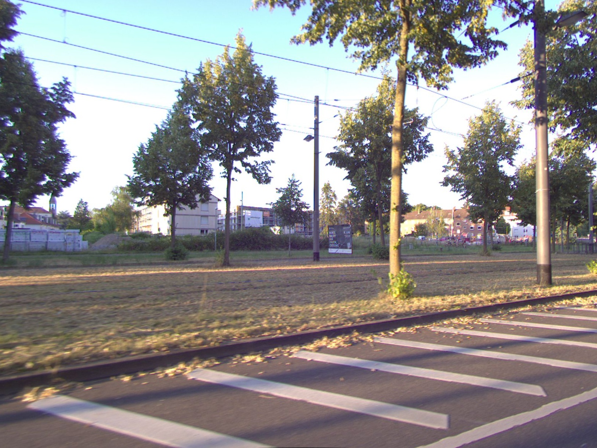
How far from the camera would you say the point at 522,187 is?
2769 centimetres

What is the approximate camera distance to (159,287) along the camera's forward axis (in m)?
8.92

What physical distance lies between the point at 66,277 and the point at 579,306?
13133mm

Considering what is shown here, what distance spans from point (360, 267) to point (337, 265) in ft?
4.53

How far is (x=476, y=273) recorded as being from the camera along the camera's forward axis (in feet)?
40.8

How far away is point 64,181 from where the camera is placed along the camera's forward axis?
24.4 meters

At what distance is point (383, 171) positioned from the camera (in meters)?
22.9

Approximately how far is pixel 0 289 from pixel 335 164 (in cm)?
1691

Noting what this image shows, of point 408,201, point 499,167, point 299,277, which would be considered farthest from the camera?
point 408,201

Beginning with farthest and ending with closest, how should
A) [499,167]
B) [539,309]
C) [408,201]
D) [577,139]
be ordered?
[408,201]
[499,167]
[577,139]
[539,309]

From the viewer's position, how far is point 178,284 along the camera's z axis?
9.40 meters

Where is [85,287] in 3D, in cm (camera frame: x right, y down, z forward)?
(-524, 151, 915)

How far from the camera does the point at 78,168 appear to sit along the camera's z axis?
83.0 feet

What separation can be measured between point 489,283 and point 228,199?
11889 mm

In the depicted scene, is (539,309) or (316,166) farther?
(316,166)

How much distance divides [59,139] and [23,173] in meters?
2.93

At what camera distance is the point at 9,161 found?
24.2 metres

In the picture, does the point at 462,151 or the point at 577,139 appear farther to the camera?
the point at 462,151

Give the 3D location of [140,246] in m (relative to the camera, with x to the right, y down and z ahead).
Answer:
(-15.55, 2.18, 36.40)

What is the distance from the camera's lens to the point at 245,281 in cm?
1003

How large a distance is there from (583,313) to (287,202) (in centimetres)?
2695

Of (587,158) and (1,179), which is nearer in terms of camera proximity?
(1,179)

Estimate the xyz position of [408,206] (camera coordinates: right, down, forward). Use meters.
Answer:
(11.32, -1.77, 37.79)
